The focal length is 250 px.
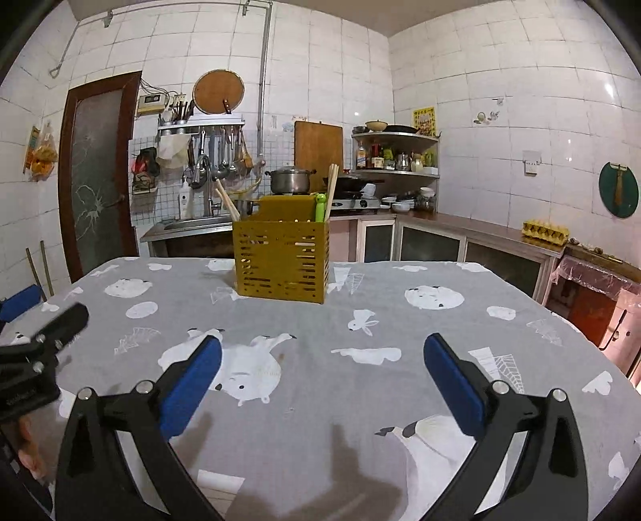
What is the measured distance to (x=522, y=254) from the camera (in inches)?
34.43

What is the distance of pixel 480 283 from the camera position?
1.472 feet

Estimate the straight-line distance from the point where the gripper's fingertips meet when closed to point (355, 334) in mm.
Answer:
186

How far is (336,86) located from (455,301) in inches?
81.01

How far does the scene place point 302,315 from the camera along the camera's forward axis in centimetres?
34.9

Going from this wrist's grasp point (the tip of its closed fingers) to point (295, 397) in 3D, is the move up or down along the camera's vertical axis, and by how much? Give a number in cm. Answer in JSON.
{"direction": "down", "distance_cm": 8.7}

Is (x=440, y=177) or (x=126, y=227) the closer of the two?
(x=126, y=227)

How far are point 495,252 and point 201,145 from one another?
1829mm

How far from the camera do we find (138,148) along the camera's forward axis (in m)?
1.15

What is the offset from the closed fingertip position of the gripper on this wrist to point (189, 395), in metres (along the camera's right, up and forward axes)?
(-0.050, -0.012, -0.057)

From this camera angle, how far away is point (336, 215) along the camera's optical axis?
4.552 ft

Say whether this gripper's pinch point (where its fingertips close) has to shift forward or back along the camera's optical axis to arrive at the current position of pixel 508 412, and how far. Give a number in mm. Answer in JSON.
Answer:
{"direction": "back", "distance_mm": 82}

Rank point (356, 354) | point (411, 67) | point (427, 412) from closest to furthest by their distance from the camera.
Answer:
point (427, 412)
point (356, 354)
point (411, 67)

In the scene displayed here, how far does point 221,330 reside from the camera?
11.92 inches

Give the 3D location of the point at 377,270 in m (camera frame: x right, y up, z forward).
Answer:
(0.117, -0.016, 0.508)

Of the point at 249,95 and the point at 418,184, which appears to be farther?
the point at 418,184

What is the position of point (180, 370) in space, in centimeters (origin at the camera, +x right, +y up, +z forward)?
(-5.2, -4.0, 7.4)

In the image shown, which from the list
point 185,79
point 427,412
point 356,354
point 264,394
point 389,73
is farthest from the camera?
point 389,73

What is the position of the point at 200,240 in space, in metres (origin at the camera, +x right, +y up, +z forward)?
(-0.594, 0.110, 1.106)

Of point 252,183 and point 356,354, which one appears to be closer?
point 356,354

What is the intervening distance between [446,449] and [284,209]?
418mm

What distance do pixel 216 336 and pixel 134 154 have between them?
5.262 feet

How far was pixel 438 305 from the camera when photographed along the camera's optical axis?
37.0 centimetres

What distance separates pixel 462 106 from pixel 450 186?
2.314ft

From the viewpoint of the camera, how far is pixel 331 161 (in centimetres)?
186.2

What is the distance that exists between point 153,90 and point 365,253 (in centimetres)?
185.8

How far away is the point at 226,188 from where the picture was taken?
4.936 feet
